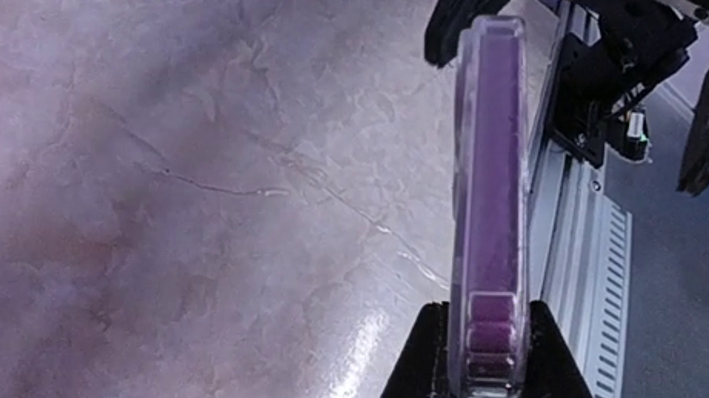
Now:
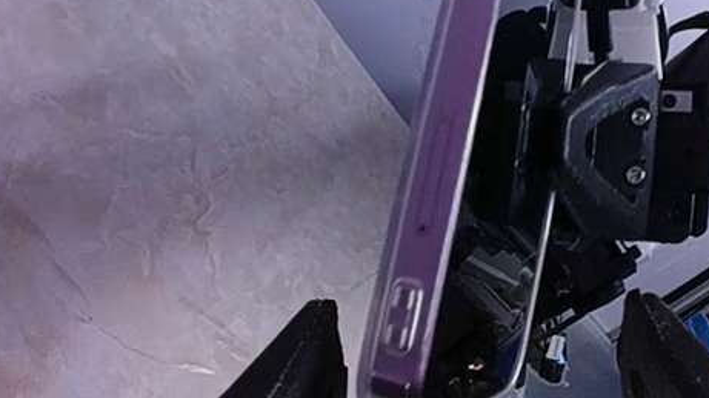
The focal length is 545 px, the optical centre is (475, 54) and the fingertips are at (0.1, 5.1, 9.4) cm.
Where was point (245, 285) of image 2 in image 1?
[308, 108]
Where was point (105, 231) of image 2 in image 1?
[169, 92]
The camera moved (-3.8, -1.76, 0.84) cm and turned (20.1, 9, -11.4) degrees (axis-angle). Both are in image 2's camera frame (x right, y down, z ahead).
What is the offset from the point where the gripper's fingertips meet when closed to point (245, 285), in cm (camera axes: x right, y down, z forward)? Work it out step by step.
Same point in image 1: (308, 108)
Lens distortion: too large to triangulate
Depth ≈ 27.9 cm
Right of the camera ≈ -13.4 cm
Down from the camera ≈ 13.5 cm
Offset = (right, down, depth) - fingertips = (-13.4, 13.5, 27.9) - (0.1, 5.1, 9.4) = (-13.5, 8.4, 18.5) cm
Is that point where the fingertips would close? no
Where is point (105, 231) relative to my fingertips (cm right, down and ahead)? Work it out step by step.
Same point in image 1: (169, 92)
Lens distortion: too large to triangulate
Depth ≈ 21.8 cm
Right of the camera ≈ -18.5 cm
Down from the camera ≈ 8.8 cm
Offset = (right, down, depth) - fingertips = (-18.5, 8.8, 21.8) - (0.1, 5.1, 9.4) = (-18.6, 3.7, 12.4) cm
Is that point where the fingertips would close? no
